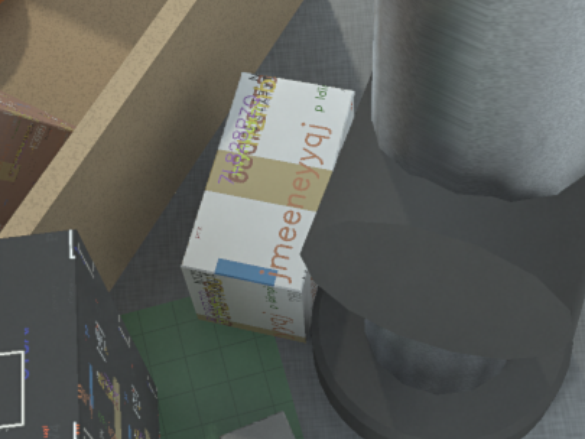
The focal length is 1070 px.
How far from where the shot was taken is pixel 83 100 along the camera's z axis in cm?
66.5

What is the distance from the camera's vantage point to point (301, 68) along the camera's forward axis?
672mm

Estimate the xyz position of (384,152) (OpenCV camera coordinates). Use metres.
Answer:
(0.032, -0.023, 0.372)

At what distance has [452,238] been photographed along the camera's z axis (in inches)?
13.69

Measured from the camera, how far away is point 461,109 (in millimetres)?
312

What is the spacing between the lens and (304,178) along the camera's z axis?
553mm

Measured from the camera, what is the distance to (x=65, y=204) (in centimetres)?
51.2

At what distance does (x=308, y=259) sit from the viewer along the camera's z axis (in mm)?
403

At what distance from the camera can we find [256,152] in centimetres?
56.1

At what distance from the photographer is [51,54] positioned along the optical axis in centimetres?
68.2

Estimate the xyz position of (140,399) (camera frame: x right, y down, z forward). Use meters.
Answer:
(-0.073, 0.087, 0.516)

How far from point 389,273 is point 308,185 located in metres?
0.17

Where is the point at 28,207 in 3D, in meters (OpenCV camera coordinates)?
(-0.124, -0.006, 0.499)
